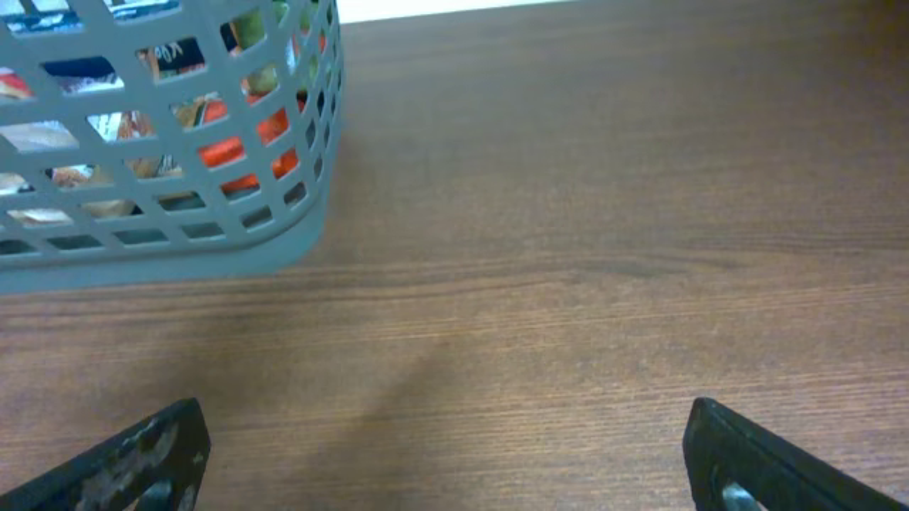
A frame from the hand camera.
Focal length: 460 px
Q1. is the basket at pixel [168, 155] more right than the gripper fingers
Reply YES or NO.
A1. NO

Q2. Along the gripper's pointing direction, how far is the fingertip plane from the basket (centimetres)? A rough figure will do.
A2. 13 centimetres

